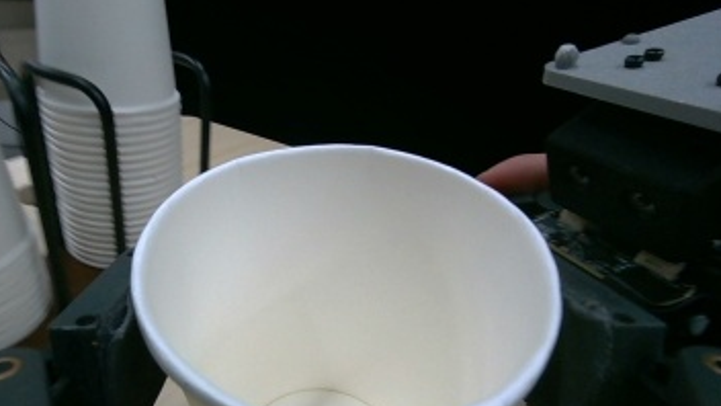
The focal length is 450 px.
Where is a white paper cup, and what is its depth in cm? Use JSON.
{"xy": [347, 283], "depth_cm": 10.6}
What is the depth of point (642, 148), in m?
0.119
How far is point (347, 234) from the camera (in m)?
0.099
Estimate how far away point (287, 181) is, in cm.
9.4
